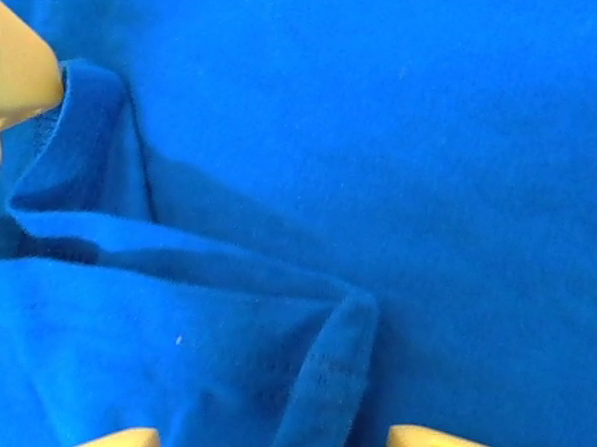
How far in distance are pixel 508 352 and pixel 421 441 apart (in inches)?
0.84

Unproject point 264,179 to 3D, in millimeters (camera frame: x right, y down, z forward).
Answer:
(-8, -10, 121)

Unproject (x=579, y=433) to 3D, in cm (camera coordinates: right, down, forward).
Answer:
(4.3, 3.2, 8.0)

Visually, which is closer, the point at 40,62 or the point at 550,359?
the point at 550,359

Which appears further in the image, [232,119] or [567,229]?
[232,119]

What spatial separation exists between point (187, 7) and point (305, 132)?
0.195 ft

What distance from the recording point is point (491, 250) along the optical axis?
93 mm

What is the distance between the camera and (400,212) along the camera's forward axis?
0.10m

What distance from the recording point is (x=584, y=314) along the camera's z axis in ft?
0.28

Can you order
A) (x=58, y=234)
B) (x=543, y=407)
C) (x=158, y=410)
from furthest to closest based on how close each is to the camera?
(x=58, y=234)
(x=158, y=410)
(x=543, y=407)

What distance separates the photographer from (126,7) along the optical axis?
0.16 m

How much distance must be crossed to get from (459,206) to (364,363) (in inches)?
1.33

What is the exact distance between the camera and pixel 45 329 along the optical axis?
0.12 m

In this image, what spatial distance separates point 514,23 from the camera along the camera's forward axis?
4.00 inches

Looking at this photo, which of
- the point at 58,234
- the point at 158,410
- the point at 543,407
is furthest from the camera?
the point at 58,234

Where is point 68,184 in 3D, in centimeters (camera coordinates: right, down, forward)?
(-6.2, -1.0, 13.7)

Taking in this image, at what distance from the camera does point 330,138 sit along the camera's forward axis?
11.5 centimetres

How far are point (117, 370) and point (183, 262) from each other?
2.8 cm

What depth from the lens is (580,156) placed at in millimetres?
90

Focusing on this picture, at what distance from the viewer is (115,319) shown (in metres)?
0.11

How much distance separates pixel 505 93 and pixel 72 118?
0.10 meters

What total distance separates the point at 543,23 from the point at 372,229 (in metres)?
0.05

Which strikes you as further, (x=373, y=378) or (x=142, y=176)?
(x=142, y=176)
